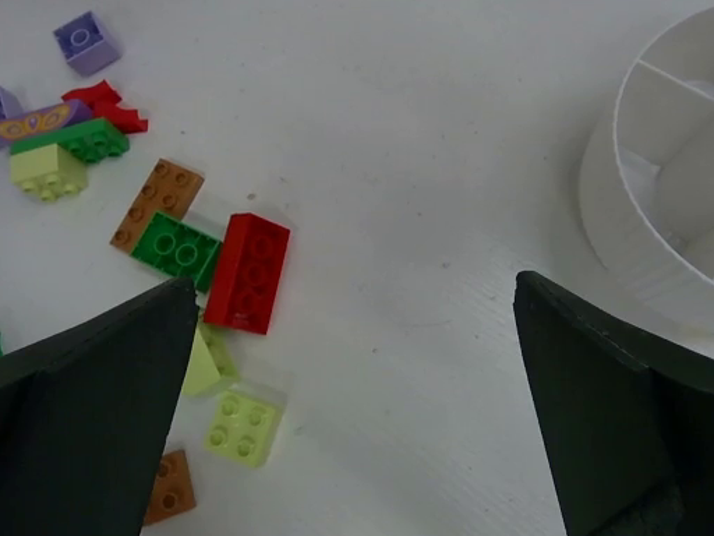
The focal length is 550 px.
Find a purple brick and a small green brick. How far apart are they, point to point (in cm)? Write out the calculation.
Purple brick: pixel (87, 46), depth ~ 38.0 cm
Small green brick: pixel (246, 426), depth ~ 28.9 cm
Difference in the image plane ~ 26.3 cm
Depth difference = 38.0 - 28.9 = 9.1 cm
Straight-line distance = sqrt(difference in the image plane**2 + depth difference**2) = sqrt(26.3**2 + 9.1**2) = 27.8 cm
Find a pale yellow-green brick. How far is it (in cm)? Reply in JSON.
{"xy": [46, 172], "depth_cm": 33.9}
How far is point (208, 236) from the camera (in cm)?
32.3
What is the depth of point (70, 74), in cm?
39.9
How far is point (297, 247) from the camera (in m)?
0.338
